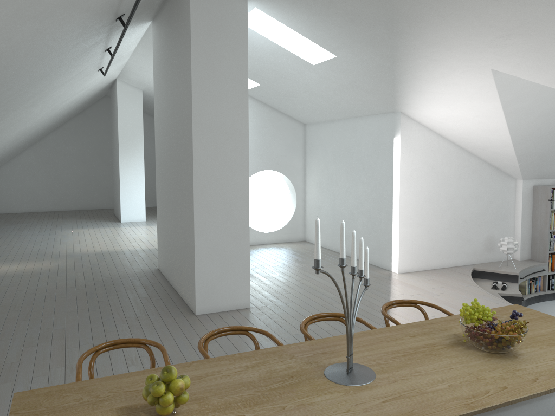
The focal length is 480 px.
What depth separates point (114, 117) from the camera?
14.8m

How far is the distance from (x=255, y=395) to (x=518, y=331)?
58.4 inches

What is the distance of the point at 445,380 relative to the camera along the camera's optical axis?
2.40 metres

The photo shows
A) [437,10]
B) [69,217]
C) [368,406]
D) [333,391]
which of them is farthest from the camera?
[69,217]

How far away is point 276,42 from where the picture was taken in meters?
6.85

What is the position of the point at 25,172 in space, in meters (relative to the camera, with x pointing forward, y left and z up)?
(16.55, 8.69, 0.73)

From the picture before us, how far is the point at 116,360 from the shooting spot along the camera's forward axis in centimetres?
454

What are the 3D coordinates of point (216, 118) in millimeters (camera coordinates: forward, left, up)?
(5755, 730, 902)

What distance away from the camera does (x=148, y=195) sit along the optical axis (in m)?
18.3

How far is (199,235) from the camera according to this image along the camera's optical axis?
5.77 meters

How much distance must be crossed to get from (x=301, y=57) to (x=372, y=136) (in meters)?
2.11

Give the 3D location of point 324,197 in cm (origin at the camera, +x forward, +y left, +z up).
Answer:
(1000, -98, -9)

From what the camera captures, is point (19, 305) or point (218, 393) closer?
point (218, 393)

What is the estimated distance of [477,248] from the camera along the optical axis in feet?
27.8

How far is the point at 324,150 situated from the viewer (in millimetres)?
9904

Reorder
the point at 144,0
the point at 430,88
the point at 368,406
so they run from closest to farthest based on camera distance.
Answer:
the point at 368,406
the point at 144,0
the point at 430,88

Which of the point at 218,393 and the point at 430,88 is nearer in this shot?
the point at 218,393

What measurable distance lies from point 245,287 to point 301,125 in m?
5.39

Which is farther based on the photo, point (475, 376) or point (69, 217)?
point (69, 217)

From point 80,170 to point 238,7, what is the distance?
13319 mm

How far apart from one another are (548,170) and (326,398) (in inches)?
309

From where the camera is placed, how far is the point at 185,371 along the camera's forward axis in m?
2.51

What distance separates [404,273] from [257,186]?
10426mm
